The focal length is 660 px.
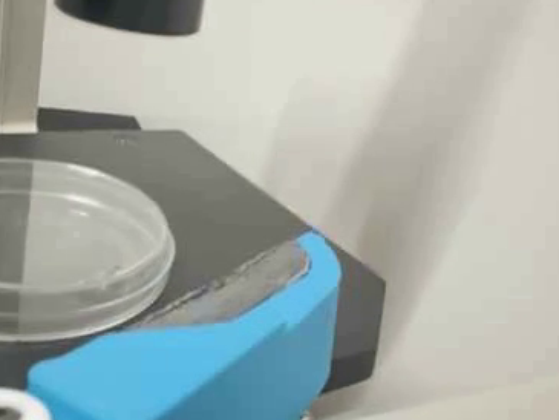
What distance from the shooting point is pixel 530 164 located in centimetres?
45.9

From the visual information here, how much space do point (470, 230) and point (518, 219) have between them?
0.108ft

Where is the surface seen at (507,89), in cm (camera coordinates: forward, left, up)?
(45.7, -15.3, 8.1)

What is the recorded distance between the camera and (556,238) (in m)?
0.461

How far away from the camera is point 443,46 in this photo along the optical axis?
18.60 inches

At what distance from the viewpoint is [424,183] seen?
497 mm

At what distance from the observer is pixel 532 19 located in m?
0.442

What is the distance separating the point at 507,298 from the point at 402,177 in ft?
0.366

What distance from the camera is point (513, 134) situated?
46.0 cm

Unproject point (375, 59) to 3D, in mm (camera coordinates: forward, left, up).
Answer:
(499, -72, 113)

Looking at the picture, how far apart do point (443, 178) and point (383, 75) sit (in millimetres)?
88

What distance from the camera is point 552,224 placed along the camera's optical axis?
18.14 inches

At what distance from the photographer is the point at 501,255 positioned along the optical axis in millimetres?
480

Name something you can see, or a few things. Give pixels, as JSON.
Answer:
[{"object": "black microscope stage", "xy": [225, 212]}, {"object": "clear petri dish", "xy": [16, 244]}]
